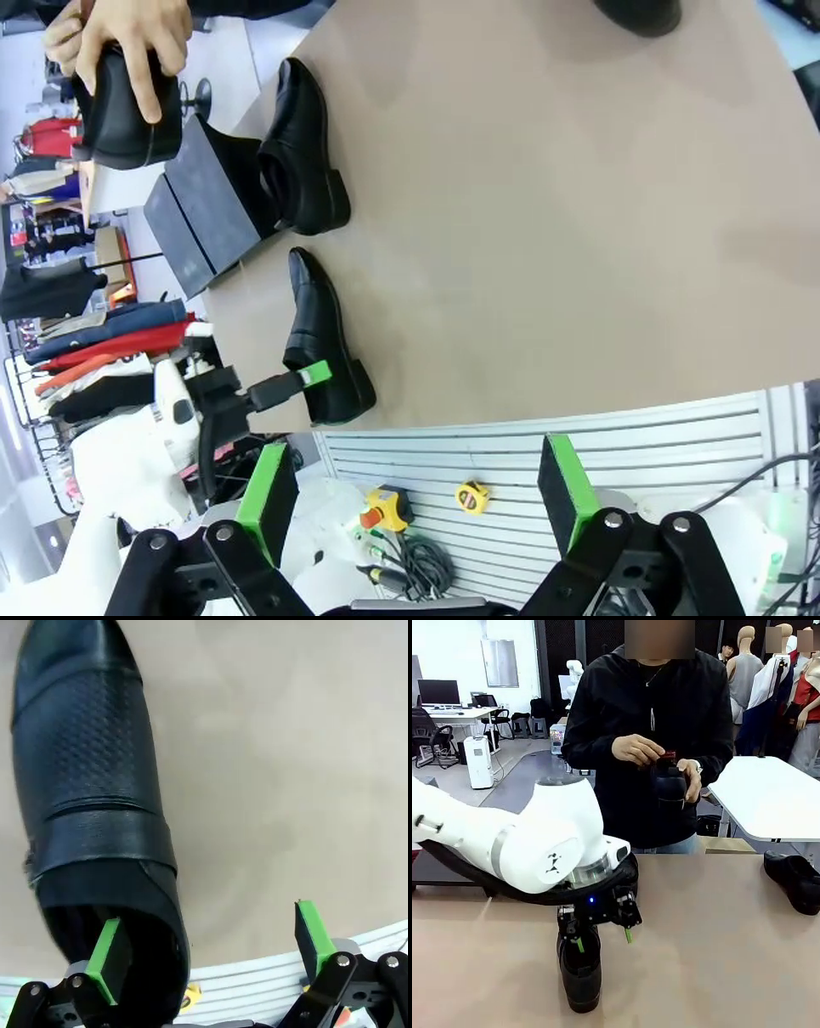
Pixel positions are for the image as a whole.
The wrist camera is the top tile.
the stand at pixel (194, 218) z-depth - 80.3 centimetres.
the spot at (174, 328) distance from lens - 179.5 centimetres.
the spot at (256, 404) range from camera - 52.7 centimetres.
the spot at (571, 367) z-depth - 44.2 centimetres.
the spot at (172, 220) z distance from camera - 87.3 centimetres.
